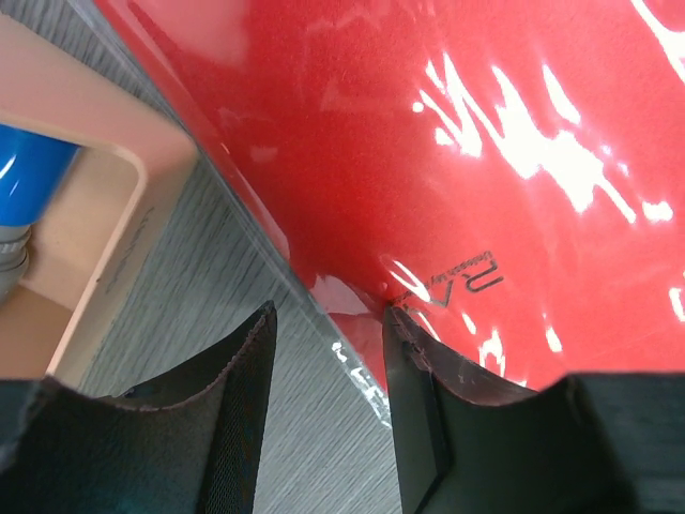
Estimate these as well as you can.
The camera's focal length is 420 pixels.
**Question:** What distance separates pixel [63, 419] from the camera?
**Answer:** 3 cm

**Question:** Find the distance between pixel [265, 71] and the camera.
**Answer:** 12 cm

**Question:** If I'm looking through this camera, how far away is pixel [232, 51]?
**Answer:** 12 cm

**Question:** Tell me the distance between the camera and pixel [607, 40].
**Answer:** 11 cm

**Question:** Pixel [361, 271] or pixel [490, 46]: which one is nearer the camera?
**Answer:** pixel [490, 46]

**Question:** What's the distance from my viewpoint to pixel [248, 326]?
**Answer:** 12 cm

**Question:** how far apart pixel [490, 46] and pixel [63, 419]
**Answer:** 12 cm

**Question:** Estimate the real-world distance between pixel [248, 326] and pixel [361, 271].
**Answer:** 4 cm

